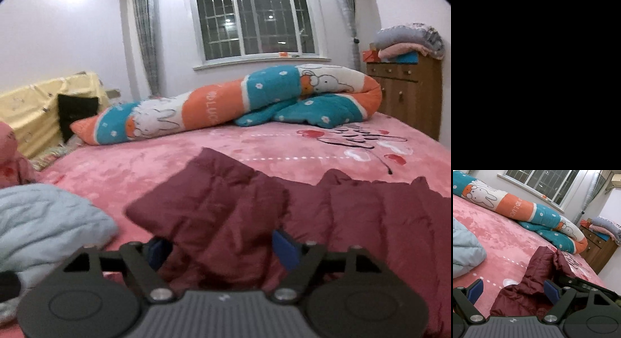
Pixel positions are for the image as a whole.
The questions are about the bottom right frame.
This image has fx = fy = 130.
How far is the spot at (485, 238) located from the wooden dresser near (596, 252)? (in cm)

157.7 centimetres

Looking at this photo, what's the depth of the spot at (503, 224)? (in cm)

57.5 centimetres

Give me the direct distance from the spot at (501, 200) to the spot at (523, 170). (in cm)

169.0 centimetres

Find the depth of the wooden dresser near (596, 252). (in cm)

159.8 centimetres

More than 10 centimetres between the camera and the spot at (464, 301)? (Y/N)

N

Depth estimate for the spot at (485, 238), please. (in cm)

37.1 centimetres

